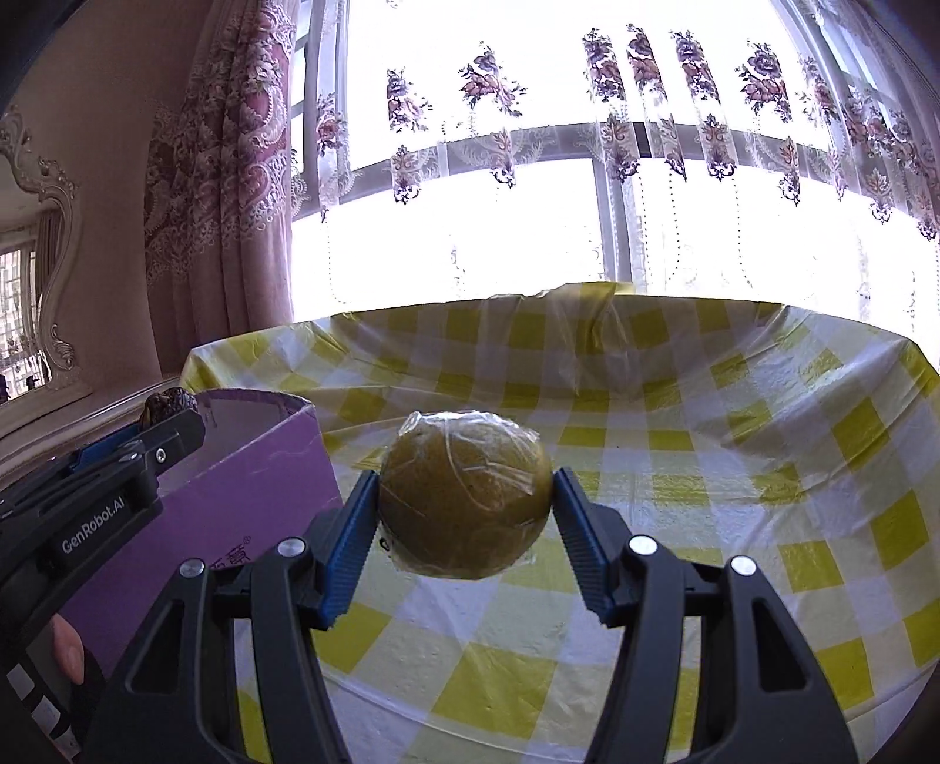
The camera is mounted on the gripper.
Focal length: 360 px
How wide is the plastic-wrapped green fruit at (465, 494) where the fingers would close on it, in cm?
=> Maybe 5.3 cm.
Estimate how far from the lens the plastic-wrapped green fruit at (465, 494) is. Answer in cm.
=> Roughly 9.9 cm from the viewpoint.
